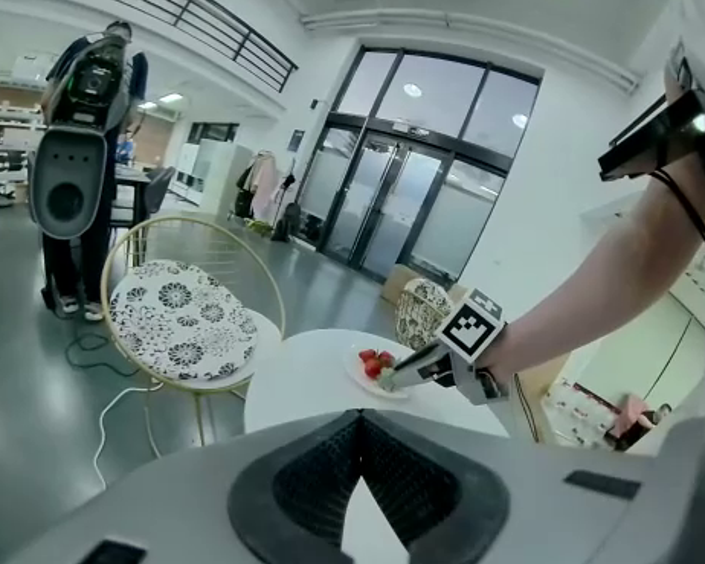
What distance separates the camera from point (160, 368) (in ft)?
1.267

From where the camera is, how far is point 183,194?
4687mm

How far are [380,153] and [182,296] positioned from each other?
13.592 ft

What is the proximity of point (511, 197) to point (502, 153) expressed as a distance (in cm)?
82.7

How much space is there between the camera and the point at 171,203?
4.100 m

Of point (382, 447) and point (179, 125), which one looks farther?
point (179, 125)

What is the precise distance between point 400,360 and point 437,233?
349.1 cm

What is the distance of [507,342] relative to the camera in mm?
259

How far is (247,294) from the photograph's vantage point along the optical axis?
2060 mm

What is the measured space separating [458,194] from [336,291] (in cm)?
249.9

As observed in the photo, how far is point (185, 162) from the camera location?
460.1 centimetres

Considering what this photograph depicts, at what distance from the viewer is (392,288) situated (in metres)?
3.237

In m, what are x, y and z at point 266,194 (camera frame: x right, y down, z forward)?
(-1.631, -1.682, 4.134)

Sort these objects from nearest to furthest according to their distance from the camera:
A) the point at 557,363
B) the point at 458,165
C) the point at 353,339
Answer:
the point at 353,339, the point at 557,363, the point at 458,165

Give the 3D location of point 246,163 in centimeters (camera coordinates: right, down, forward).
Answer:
(-226.7, -256.5, 446.3)

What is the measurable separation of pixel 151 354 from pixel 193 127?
277.94 inches

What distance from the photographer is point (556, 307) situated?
22.0 cm

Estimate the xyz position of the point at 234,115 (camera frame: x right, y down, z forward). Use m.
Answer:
(-2.653, -3.810, 4.302)

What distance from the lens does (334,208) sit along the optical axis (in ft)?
13.945

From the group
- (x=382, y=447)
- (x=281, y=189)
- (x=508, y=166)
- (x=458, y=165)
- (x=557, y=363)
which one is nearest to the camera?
(x=382, y=447)

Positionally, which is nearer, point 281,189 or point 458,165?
point 458,165

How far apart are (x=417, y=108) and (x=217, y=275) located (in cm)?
409.4

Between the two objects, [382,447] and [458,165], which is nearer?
[382,447]
